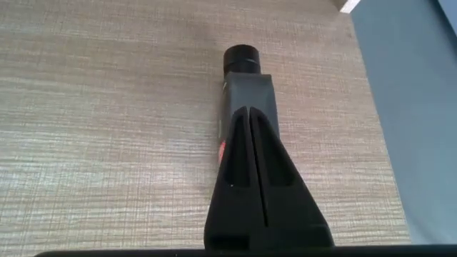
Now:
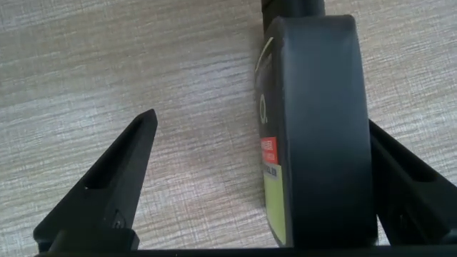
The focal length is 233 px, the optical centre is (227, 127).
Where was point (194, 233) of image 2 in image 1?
[137, 212]
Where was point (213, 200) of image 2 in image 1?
[161, 191]
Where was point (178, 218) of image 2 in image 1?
[128, 197]
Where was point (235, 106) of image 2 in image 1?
[199, 128]
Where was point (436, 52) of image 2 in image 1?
[341, 133]
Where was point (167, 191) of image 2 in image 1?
[128, 173]
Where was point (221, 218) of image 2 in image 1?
[162, 207]
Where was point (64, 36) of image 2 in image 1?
[98, 50]
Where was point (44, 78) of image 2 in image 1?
[71, 70]
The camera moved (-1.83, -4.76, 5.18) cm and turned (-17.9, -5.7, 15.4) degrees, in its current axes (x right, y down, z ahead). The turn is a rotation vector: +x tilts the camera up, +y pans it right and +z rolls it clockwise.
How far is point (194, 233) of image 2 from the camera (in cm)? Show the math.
In image 1: (137, 212)
Lens distortion: small
With the camera's turn undone = (137, 212) rotated by (17.9, 5.7, -15.4) degrees = (182, 151)
Shift in y = 151 − 233 = -82 px
Pixels from centre = 151 − 127 = 24 px
Depth = (focal length × move down − pixels from centre × move ahead) ÷ shift = (233 × (-4.76) − 24 × 5.18) ÷ (-82) = (-1109.08 − 124.32) ÷ (-82) = -1233.4 ÷ (-82) = 15.0 cm
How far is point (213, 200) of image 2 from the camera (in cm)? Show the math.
In image 1: (161, 191)
Lens distortion: small
With the camera's turn undone = (161, 191) rotated by (17.9, 5.7, -15.4) degrees = (196, 128)
Shift in y = 128 − 200 = -72 px
Pixels from centre = 128 − 127 = 1 px
Depth = (focal length × move down − pixels from centre × move ahead) ÷ shift = (233 × (-4.76) − 1 × 5.18) ÷ (-72) = (-1109.08 − 5.18) ÷ (-72) = -1114.26 ÷ (-72) = 15.5 cm
